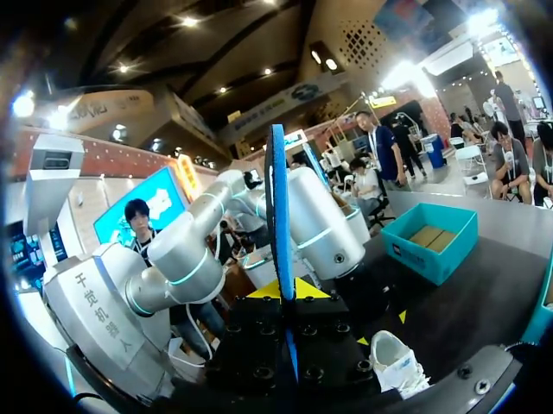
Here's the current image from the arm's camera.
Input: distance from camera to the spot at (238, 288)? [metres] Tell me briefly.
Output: 1.90 metres or so.
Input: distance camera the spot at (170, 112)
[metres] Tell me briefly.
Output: That's 3.48 metres.
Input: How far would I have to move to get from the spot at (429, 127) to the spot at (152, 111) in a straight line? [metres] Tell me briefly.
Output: They're about 8.23 metres apart.
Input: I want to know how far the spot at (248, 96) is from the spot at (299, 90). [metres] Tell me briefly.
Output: It's about 1.89 metres.
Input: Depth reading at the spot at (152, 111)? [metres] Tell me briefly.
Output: Somewhere near 3.10 metres.
